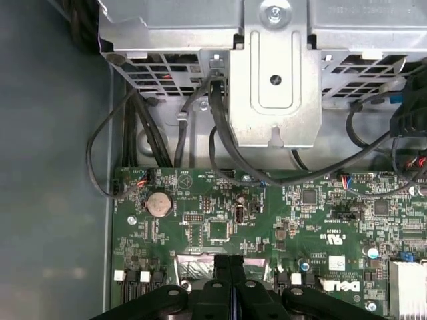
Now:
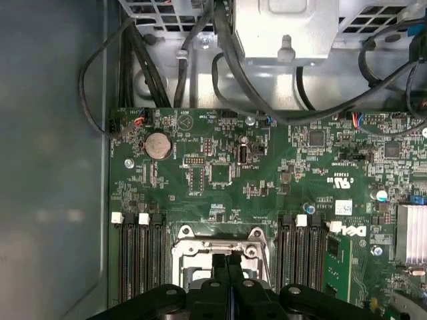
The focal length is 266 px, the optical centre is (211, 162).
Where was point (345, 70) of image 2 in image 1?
[334, 130]
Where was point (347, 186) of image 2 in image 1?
[340, 242]
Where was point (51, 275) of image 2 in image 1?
out of view
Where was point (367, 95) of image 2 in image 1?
[355, 158]
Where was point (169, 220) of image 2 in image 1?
[170, 275]
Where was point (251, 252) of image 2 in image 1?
hidden
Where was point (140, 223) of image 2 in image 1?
[141, 280]
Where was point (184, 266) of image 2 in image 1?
out of view
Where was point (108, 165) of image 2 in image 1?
[111, 221]
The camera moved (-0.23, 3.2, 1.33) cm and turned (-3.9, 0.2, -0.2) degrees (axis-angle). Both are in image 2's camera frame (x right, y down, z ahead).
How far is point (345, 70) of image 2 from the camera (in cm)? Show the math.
Match in image 1: (334, 130)
Lens distortion: small
With the camera's turn undone = (334, 130) rotated by (3.9, -0.2, 0.2) degrees = (334, 112)
Disparity in y = 112 - 70 = 42 px
Pixels from centre = 112 - 162 = -50 px
Depth = (focal length * move down - pixels from centre * move ahead) / disparity = (266 * 3.2 - (-50) * 1.33) / 42 = (851.2 - (-66.5)) / 42 = 917.7 / 42 = 21.9 cm
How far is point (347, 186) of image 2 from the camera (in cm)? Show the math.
Match in image 1: (340, 242)
Lens distortion: small
With the camera's turn undone = (340, 242) rotated by (3.9, -0.2, 0.2) degrees = (336, 223)
Disparity in y = 223 - 186 = 37 px
Pixels from centre = 223 - 162 = 61 px
Depth = (focal length * move down - pixels from centre * move ahead) / disparity = (266 * 3.2 - 61 * 1.33) / 37 = (851.2 - 81.13) / 37 = 770.07 / 37 = 20.8 cm
